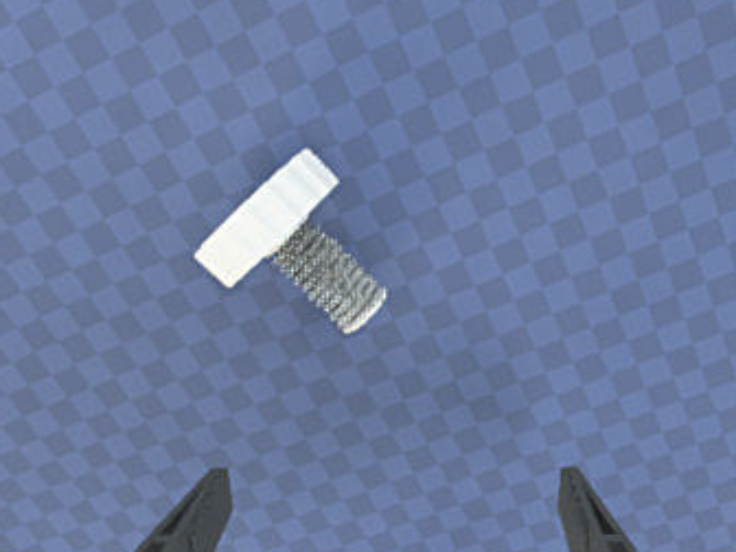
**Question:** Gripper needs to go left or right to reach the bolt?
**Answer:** left

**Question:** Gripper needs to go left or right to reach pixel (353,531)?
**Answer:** left

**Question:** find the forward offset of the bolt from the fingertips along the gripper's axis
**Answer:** 0.3 inches

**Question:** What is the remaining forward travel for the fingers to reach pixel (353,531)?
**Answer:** 1.3 inches

